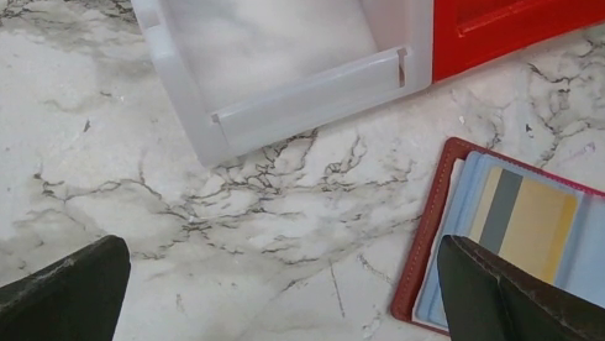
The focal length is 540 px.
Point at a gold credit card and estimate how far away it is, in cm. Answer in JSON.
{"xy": [526, 210], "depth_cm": 29.4}
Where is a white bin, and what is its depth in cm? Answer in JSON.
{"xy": [285, 22], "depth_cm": 28.8}
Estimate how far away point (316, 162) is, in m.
0.289
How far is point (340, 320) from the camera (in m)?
0.287
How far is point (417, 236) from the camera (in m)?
0.291
